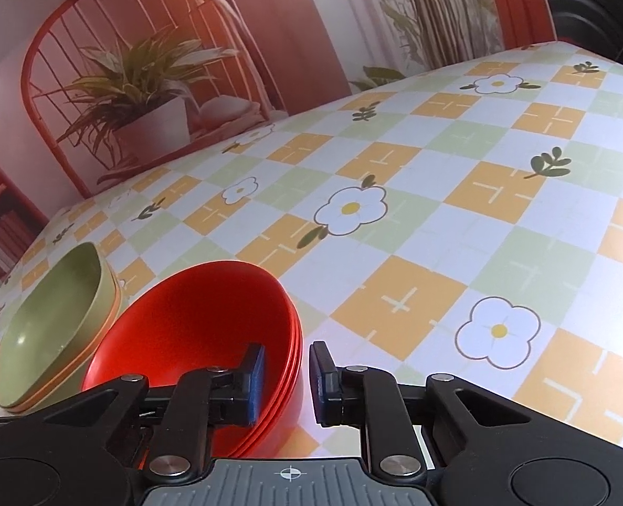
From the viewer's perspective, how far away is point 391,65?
0.571 metres

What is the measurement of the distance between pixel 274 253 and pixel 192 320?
4.48 inches

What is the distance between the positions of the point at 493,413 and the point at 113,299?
252mm

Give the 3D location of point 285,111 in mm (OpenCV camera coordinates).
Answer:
(-40, -234, 620)

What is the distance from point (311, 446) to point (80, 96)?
2.100 feet

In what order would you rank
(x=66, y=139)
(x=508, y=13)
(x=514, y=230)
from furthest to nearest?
(x=66, y=139) > (x=508, y=13) > (x=514, y=230)

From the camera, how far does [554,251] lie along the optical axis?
0.189m

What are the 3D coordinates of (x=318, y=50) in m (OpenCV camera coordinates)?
(0.015, -0.315, 0.555)

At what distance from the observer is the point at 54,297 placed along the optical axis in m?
0.318

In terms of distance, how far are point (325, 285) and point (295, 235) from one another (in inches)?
2.45

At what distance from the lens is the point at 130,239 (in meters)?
0.400

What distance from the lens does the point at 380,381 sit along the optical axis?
0.092 meters

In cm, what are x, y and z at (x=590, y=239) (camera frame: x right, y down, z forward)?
(16.0, -0.8, 18.3)

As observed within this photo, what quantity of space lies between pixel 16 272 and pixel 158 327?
20.29 inches

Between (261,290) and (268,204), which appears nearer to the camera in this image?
(261,290)

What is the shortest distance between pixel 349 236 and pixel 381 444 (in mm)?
208

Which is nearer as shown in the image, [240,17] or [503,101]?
[503,101]

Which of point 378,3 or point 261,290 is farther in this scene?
point 378,3

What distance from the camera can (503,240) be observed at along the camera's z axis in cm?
21.0

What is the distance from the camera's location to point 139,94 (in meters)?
0.564

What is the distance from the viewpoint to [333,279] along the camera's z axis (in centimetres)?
24.2

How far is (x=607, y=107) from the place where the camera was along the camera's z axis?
0.844 feet

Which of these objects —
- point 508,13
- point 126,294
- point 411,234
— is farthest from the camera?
point 508,13
